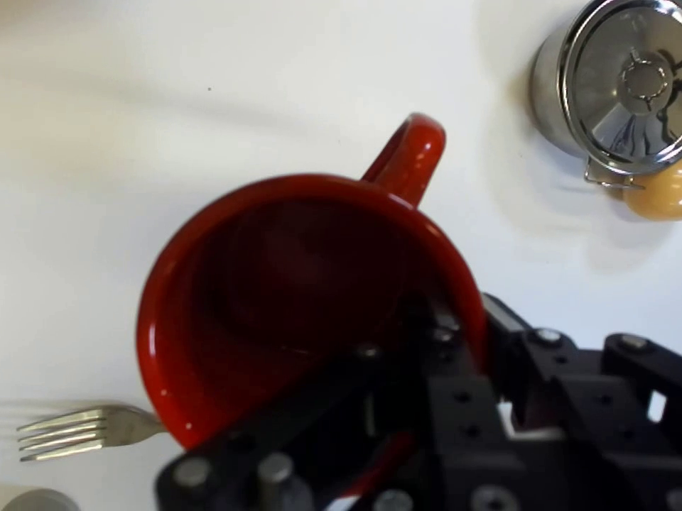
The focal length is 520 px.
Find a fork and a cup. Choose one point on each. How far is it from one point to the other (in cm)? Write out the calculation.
Fork: at (110, 424), depth ≈ 29.3 cm
Cup: at (286, 270), depth ≈ 18.6 cm
Difference across the image ≈ 14.4 cm
Depth difference = 29.3 − 18.6 = 10.7 cm
Straight-line distance = √(difference across the image² + depth difference²) = √(14.4² + 10.7²) = 17.9 cm
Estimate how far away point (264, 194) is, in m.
0.132
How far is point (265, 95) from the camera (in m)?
0.291
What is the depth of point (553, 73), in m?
0.291
